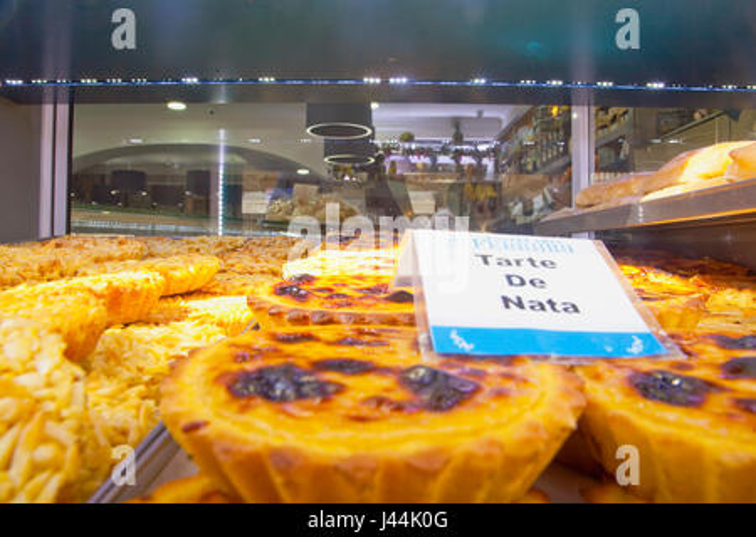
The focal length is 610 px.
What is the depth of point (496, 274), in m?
0.16
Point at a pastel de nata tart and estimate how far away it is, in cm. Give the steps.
Location: (367, 418)
Edge pixels: (162, 408), (572, 428)
Size in pixels = sqrt((572 - 162)^2 + (428 - 408)^2) = 410 px
Actual size ≈ 7.3 cm
Depth = focal length * actual size / size in pixels = 610 * 7.3 / 410 = 10.9 cm
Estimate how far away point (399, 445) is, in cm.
10.0
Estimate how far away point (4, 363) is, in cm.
11.9
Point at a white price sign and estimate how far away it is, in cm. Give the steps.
Location: (521, 297)
Edge pixels: (400, 271), (662, 344)
Size in pixels = sqrt((662 - 400)^2 + (344 - 271)^2) = 272 px
Actual size ≈ 6.8 cm
Depth = focal length * actual size / size in pixels = 610 * 6.8 / 272 = 15.2 cm
